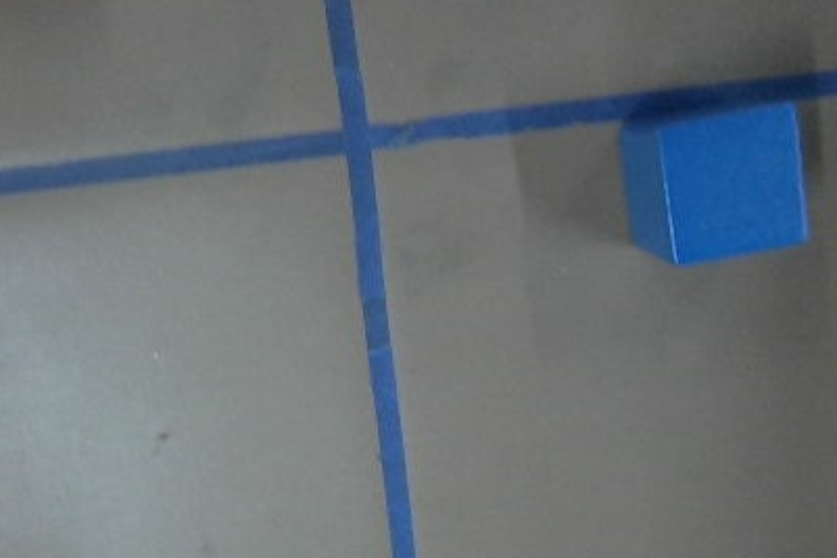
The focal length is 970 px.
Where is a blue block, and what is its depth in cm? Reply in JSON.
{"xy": [714, 189], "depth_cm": 33.6}
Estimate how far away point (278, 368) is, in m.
0.397
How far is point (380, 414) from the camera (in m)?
0.403
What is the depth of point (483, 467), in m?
0.410
